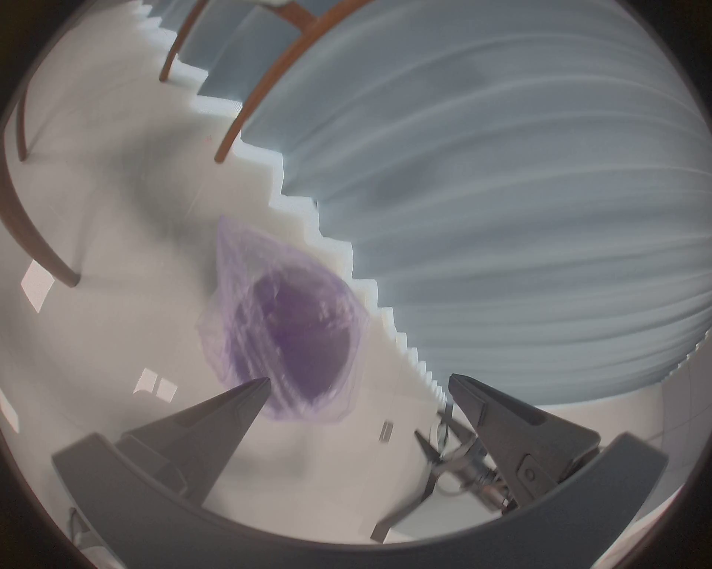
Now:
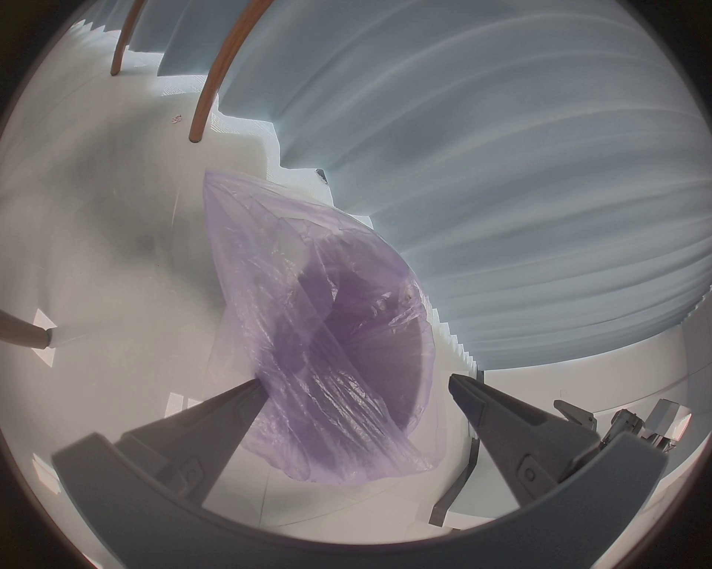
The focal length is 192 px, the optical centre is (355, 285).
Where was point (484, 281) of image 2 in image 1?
[450, 316]
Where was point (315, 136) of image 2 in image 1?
[310, 177]
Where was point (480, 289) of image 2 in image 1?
[446, 322]
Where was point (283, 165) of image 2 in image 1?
[283, 193]
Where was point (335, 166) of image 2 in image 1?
[326, 201]
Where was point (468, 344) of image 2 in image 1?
[437, 373]
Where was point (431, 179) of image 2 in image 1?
[402, 222]
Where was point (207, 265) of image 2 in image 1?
[210, 262]
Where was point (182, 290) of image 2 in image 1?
[189, 276]
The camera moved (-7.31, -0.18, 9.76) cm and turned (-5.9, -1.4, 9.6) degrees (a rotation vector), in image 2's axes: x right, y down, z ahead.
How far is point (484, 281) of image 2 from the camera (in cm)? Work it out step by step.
Match in image 1: (450, 316)
Lens distortion: too large to triangulate
Depth ≈ 67.5 cm
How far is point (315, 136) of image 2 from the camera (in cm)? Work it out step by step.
Match in image 1: (310, 177)
Lens distortion: too large to triangulate
Depth ≈ 31.9 cm
